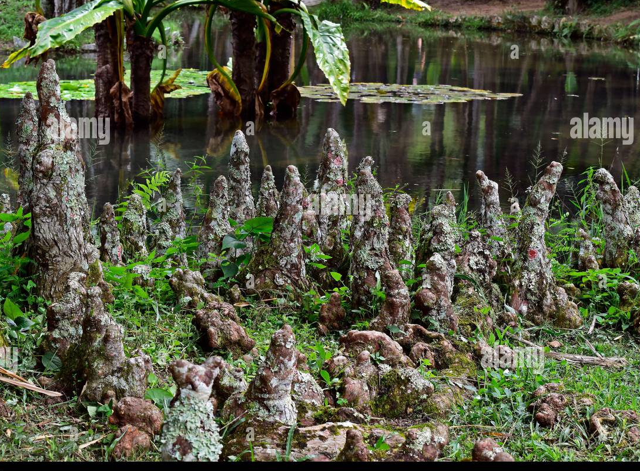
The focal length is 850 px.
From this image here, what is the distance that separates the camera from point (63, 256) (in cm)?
398

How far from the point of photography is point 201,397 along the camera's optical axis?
8.00 ft

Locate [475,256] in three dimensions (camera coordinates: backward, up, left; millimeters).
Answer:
(-4440, -111, -816)

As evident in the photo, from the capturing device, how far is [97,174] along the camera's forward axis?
26.2 ft

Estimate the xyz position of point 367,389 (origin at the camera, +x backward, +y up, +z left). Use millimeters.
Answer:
(-3223, -583, -178)

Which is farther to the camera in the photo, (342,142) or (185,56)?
(185,56)

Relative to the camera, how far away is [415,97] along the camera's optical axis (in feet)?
42.8

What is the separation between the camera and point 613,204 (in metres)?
4.83

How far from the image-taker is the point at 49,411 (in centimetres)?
307

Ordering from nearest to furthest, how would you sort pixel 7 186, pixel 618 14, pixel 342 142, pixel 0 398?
pixel 0 398 < pixel 342 142 < pixel 7 186 < pixel 618 14

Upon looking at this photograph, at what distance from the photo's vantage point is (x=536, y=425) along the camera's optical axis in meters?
3.14

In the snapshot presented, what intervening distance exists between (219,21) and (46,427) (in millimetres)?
28906

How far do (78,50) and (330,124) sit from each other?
9.34 m

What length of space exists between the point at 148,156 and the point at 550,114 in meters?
5.63

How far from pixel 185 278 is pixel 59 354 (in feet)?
2.93

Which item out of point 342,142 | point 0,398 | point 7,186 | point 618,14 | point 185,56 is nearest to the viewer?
point 0,398

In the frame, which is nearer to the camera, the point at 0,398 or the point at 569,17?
the point at 0,398

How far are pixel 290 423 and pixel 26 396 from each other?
1.01 metres

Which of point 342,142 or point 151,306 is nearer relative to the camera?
point 151,306

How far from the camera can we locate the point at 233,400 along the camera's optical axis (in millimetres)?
2994

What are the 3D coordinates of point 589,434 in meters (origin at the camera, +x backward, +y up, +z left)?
(-3.09, -0.73, -0.98)

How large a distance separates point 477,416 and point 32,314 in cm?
199

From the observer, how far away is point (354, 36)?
25434mm
